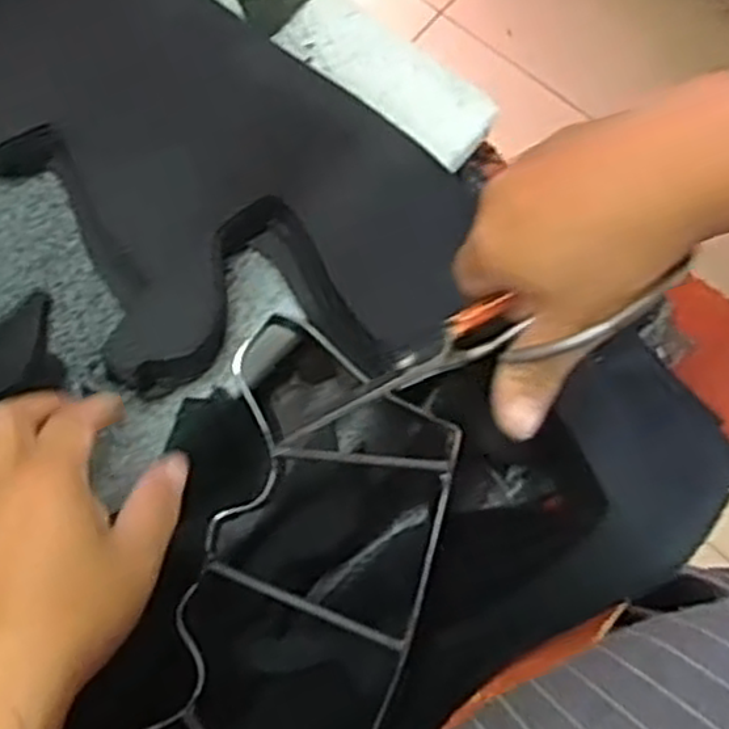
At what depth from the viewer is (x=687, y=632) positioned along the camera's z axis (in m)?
0.286

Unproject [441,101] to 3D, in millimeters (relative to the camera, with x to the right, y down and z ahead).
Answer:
(43, -158, 523)

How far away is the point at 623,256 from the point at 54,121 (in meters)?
0.310

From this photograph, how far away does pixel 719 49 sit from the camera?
178.1 cm

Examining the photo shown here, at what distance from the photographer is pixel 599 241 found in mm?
339

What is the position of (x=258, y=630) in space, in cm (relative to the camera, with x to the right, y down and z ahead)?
(-5.5, 13.0, 44.3)

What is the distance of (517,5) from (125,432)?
1535 mm

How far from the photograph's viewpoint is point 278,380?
50.7 cm

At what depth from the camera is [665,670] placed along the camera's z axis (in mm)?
274

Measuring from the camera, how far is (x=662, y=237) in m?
0.330

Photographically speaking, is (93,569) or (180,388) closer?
(93,569)

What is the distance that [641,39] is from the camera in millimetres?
1853

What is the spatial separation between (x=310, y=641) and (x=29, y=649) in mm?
176

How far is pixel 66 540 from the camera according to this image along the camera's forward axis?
33.0 cm

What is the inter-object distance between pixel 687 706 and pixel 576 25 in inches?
68.37

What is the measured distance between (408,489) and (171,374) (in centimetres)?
14.6

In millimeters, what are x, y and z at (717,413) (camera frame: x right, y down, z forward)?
(186, 24, 515)

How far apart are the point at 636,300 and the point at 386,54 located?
0.853 feet

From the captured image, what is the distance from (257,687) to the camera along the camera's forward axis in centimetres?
43.5
